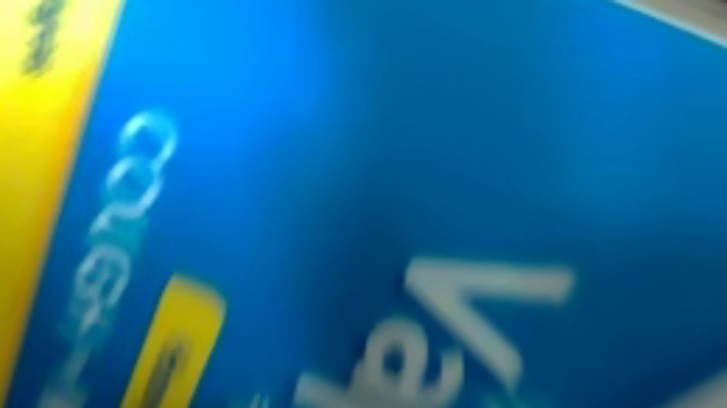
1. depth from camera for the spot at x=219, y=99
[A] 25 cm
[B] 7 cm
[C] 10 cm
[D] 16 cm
B
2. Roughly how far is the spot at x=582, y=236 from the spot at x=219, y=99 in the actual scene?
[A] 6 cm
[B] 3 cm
B
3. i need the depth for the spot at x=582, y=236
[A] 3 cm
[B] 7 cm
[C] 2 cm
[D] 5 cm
B
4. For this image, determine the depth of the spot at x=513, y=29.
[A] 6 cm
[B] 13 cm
A
